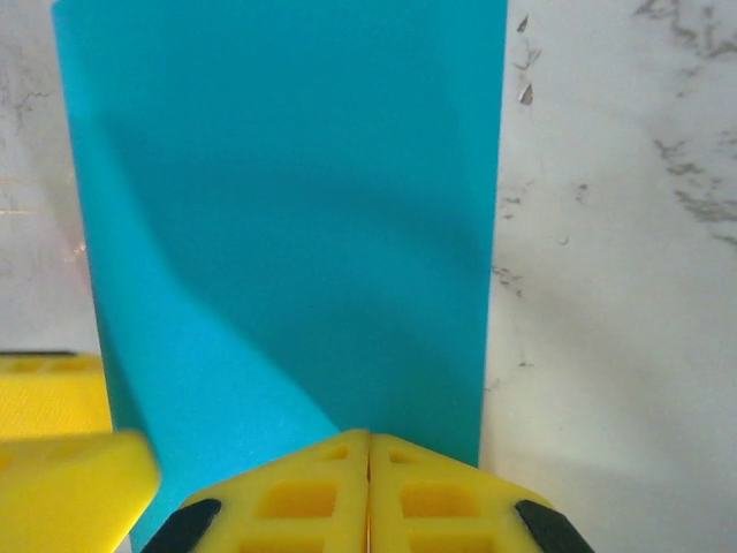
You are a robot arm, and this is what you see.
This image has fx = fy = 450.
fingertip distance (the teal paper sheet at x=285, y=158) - 6.5 cm
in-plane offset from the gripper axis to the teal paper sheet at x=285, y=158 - left by 1.9 cm and up by 5.5 cm
